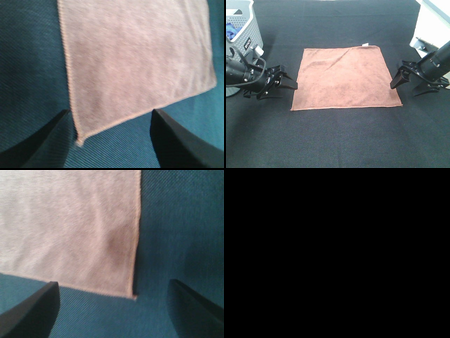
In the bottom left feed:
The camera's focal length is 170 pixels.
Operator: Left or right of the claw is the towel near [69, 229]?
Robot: left
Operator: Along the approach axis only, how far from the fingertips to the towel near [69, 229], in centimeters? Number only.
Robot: 8.0
